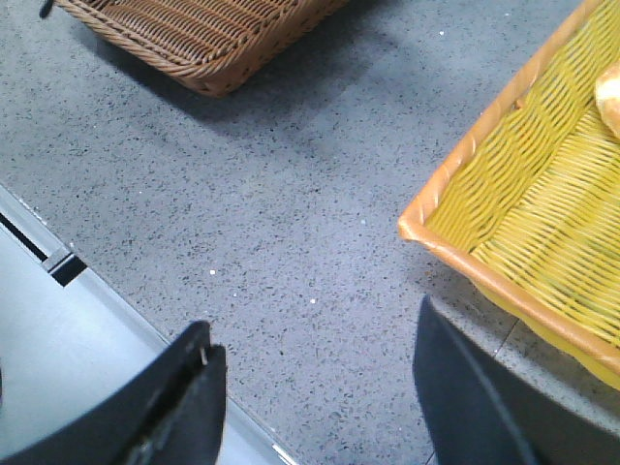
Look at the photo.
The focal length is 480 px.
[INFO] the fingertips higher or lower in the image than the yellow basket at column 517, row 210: lower
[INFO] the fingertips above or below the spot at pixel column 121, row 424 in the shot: above
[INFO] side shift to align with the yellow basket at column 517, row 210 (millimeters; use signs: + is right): 141
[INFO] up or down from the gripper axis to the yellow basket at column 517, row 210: down
